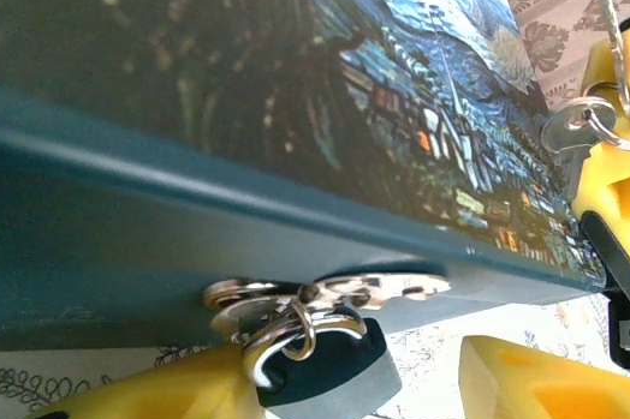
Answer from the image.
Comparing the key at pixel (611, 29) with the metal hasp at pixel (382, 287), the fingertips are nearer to the metal hasp.
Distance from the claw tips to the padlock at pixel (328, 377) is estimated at seventeen millimetres.
